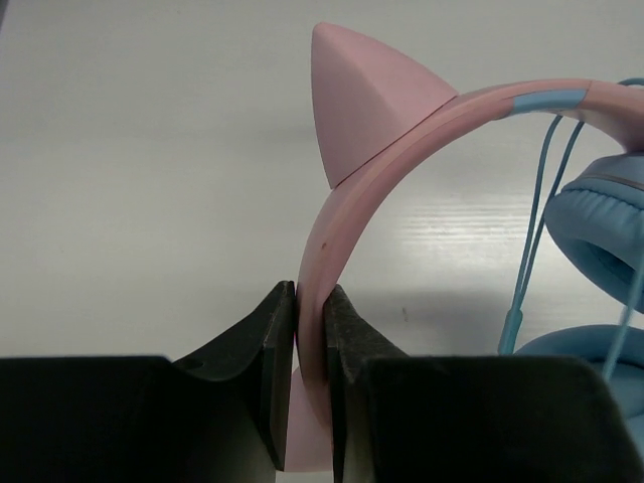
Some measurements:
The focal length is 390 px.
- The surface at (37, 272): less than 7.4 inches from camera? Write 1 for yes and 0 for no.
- 0
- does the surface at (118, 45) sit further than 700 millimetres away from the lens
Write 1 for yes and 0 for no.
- 0
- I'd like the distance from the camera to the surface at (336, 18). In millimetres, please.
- Roughly 364 millimetres.
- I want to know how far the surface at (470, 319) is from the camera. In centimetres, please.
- The camera is 28 centimetres from the surface at (470, 319).
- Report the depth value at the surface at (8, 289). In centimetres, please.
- The depth is 34 centimetres.
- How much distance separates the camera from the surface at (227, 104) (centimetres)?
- 36 centimetres.
